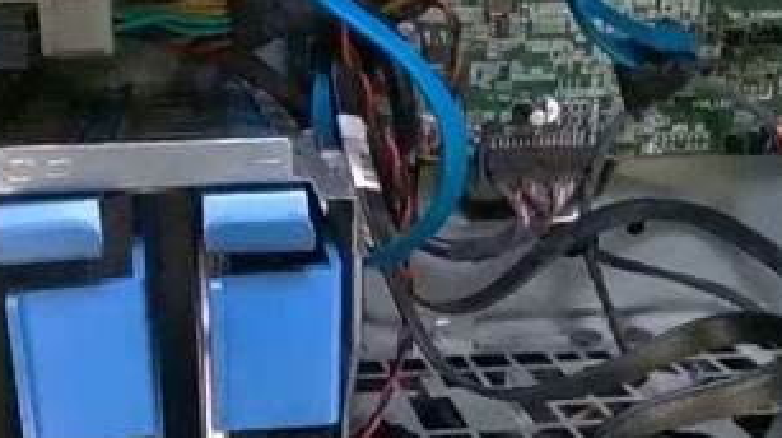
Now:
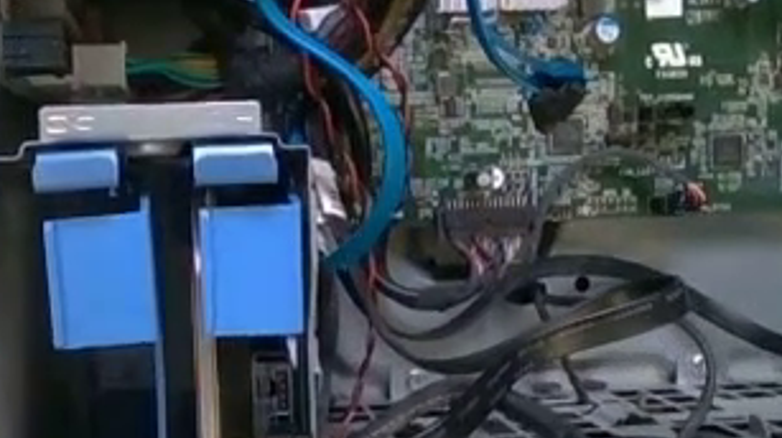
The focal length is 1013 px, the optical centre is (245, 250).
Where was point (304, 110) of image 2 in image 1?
[331, 52]
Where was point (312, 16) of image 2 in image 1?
out of view
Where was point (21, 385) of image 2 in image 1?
out of view
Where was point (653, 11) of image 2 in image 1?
out of view
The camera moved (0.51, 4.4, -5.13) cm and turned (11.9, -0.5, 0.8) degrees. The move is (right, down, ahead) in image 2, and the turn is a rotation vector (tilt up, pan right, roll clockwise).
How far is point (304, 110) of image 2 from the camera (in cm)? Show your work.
In image 1: (331, 52)
Lens distortion: small
Without the rotation = (331, 52) rotated by (-11.9, 0.5, -0.8) degrees = (337, 264)
Disparity in y = 264 - 110 = 154 px
Pixels from centre = 264 - 250 = 14 px
Depth = (focal length × move down - pixels from centre × move ahead) / disparity = (1013 × 4.4 - 14 × (-5.13)) / 154 = (4457.2 - (-71.82)) / 154 = 4529.02 / 154 = 29.4 cm
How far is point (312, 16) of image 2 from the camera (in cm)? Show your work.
In image 1: out of view, so can't triangulate
Depth ≈ 29.6 cm
